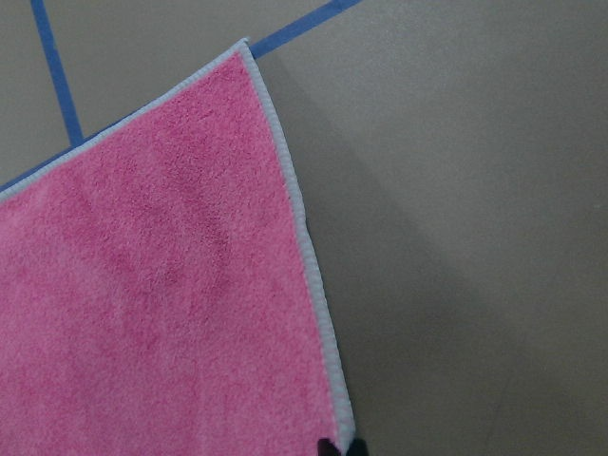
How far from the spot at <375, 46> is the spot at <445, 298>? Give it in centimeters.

My estimate is 14.4cm.

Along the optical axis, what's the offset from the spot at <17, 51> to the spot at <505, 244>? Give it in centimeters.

Looks like -10.3cm.

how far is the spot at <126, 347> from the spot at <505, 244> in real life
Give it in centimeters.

I'd say 20.4cm.

